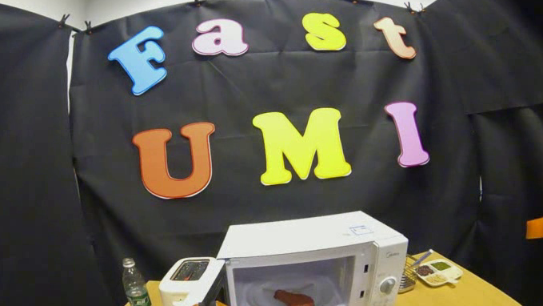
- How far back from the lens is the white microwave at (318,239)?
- 19.6 inches.
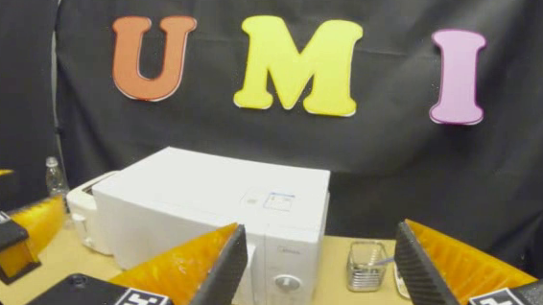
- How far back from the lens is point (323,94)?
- 33.7 inches.
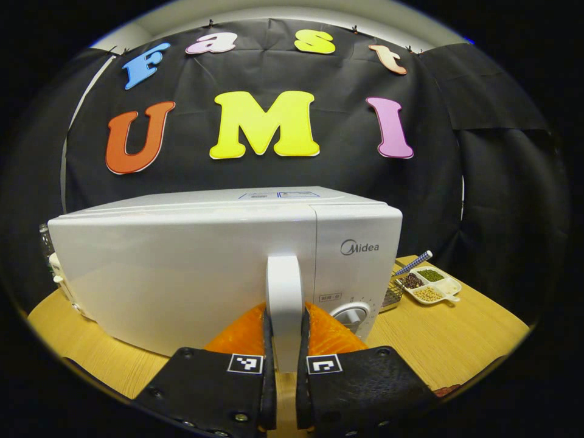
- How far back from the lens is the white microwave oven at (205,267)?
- 4.6 inches.
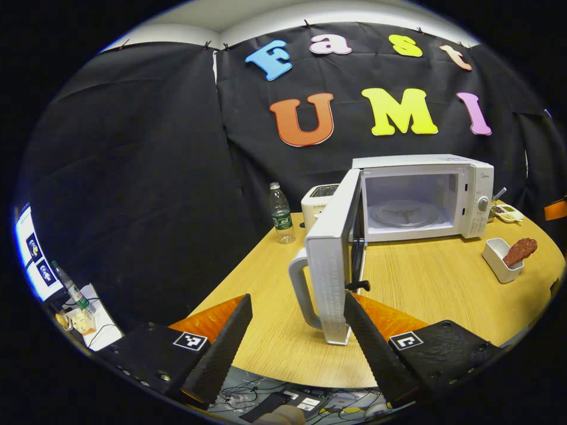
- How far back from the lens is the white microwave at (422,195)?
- 20.0 inches.
